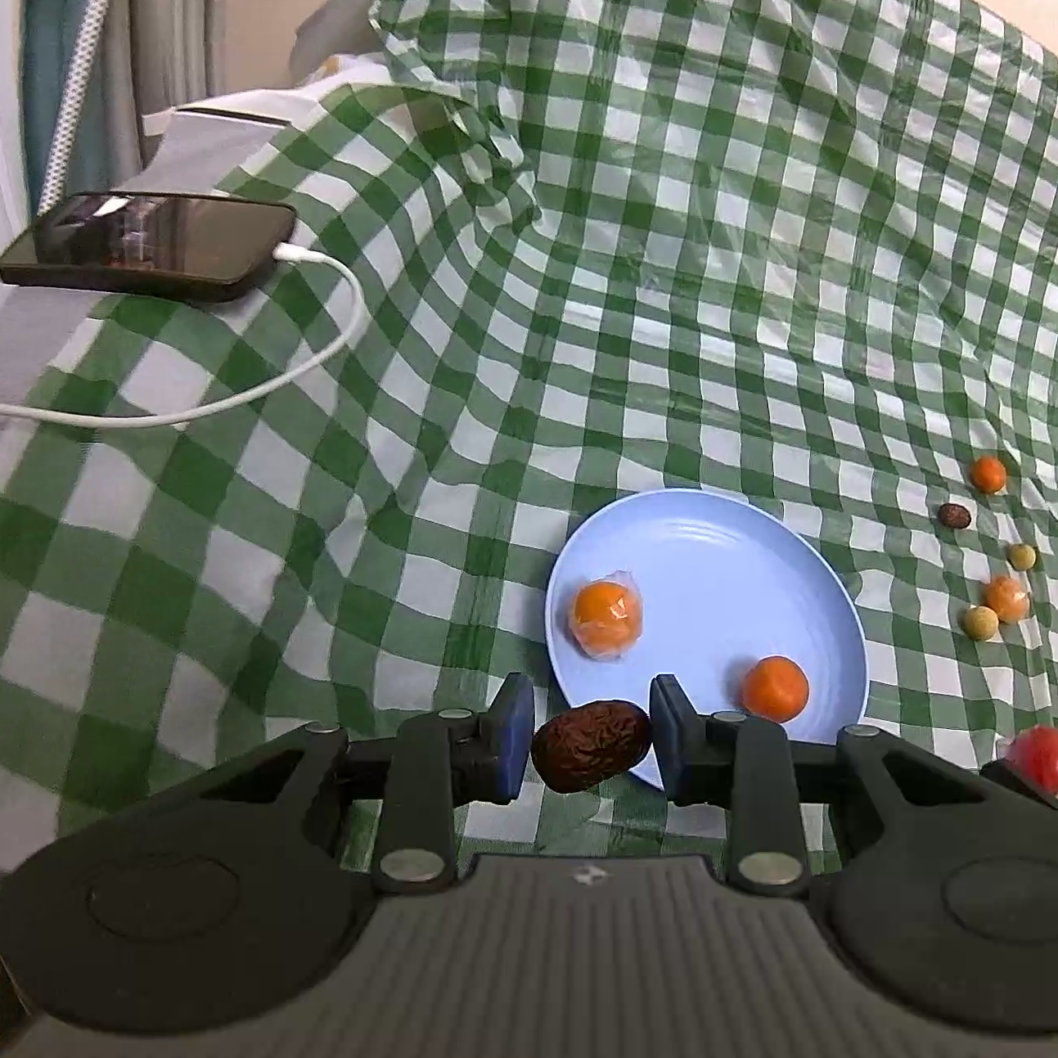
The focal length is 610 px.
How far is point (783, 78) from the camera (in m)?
0.438
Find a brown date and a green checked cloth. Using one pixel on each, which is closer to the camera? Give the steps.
Brown date: pixel (596, 742), depth ≈ 13.0 cm
Green checked cloth: pixel (801, 254), depth ≈ 53.2 cm
Compare the depths: 13.0 < 53.2
Closer to the camera: brown date
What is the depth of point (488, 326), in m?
0.431
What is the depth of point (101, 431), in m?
0.161
